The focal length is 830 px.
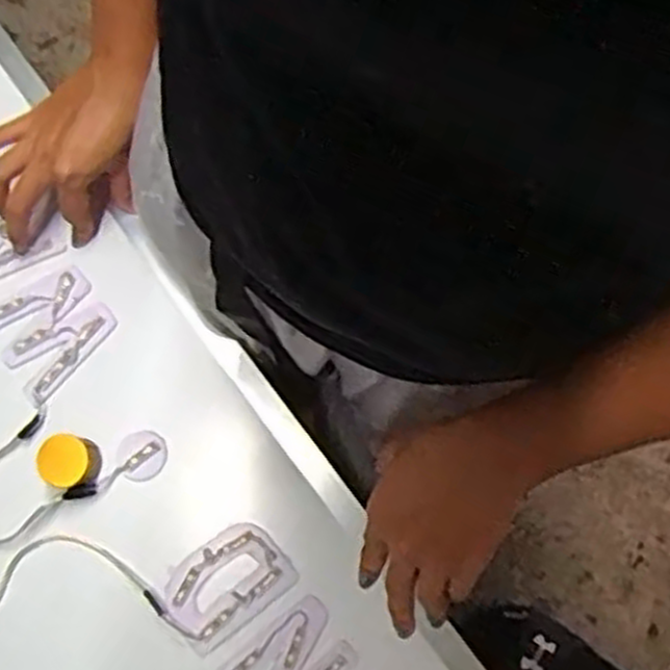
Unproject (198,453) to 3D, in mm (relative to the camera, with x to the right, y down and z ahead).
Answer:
(-96, 81, 583)

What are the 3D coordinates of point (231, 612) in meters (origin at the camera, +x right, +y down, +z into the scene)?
(-0.069, 0.179, 0.560)

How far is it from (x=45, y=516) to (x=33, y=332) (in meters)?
0.128

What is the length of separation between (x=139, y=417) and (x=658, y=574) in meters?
1.029

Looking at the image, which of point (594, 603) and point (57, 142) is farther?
point (594, 603)

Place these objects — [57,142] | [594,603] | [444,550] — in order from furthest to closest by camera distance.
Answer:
1. [594,603]
2. [57,142]
3. [444,550]

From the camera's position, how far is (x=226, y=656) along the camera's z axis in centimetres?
55.7

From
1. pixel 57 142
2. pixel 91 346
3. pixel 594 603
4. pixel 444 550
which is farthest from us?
pixel 594 603

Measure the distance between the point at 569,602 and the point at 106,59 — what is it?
108.8 centimetres

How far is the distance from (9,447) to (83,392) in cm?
6.3

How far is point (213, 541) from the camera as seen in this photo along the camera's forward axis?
56.8 cm

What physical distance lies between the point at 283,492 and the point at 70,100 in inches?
11.87

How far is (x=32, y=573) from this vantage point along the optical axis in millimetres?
562

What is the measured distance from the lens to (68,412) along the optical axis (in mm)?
570

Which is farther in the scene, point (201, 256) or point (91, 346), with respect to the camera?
point (91, 346)

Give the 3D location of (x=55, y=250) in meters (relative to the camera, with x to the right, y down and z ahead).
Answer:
(-0.207, -0.063, 0.595)

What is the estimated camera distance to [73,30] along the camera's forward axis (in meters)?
1.499

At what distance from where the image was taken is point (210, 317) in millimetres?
568

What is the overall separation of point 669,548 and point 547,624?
0.232 metres

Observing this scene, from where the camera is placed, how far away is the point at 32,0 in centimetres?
147.9

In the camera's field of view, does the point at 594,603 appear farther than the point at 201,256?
Yes

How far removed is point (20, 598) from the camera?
1.833ft

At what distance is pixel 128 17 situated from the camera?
0.503 metres
